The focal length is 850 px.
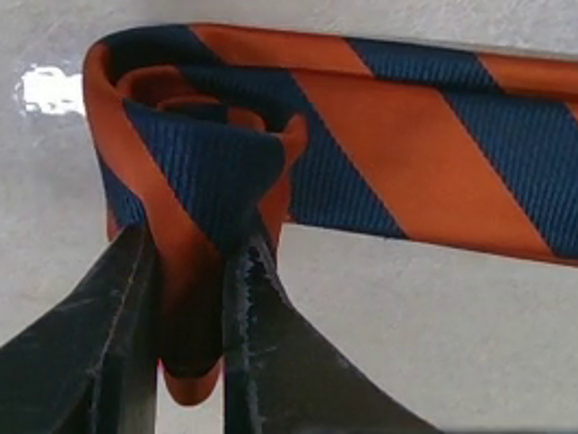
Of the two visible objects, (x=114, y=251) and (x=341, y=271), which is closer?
(x=114, y=251)

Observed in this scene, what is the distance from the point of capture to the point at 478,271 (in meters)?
0.202

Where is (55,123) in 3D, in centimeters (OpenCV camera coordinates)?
(-5.3, -2.1, 19.1)

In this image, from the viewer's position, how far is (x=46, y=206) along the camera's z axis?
7.88 inches

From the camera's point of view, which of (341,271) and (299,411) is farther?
(341,271)

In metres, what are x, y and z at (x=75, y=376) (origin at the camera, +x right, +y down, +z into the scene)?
(-0.022, 0.016, 0.087)

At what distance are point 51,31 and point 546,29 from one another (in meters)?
0.106

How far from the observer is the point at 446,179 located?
182 mm

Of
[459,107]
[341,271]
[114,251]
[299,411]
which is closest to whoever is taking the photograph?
[299,411]

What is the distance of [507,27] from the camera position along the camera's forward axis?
17.7 centimetres

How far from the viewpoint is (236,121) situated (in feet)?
0.557

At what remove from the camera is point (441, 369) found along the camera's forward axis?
0.702 feet

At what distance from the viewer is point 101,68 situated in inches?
6.34

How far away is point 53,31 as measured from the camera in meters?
0.182

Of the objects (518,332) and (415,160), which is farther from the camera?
(518,332)

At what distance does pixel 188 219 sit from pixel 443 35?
7.9 cm

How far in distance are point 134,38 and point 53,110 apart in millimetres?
28

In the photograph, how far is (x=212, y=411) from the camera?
223 mm

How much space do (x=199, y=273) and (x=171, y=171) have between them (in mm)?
16

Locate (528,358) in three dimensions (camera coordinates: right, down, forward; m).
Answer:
(0.057, 0.033, 0.211)

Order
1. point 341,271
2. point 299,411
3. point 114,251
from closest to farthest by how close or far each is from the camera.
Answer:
point 299,411, point 114,251, point 341,271

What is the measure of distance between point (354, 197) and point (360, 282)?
27 millimetres

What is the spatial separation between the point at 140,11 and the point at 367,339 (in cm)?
9.5
